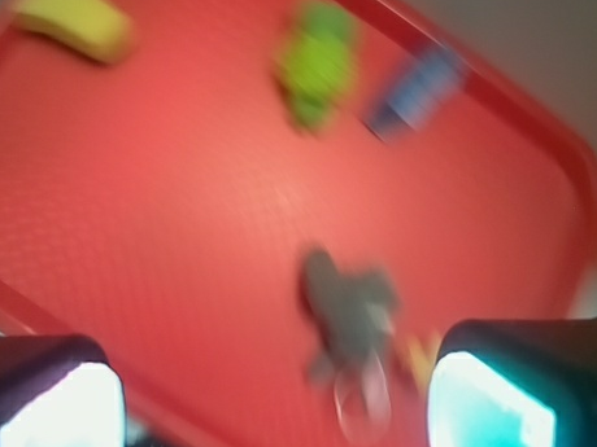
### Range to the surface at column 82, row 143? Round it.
Looks like 10 inches.

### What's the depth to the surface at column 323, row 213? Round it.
11 inches, roughly.

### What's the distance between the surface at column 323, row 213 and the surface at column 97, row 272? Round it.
Straight line: 6 inches.

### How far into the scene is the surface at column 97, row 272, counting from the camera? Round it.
Estimated at 10 inches.

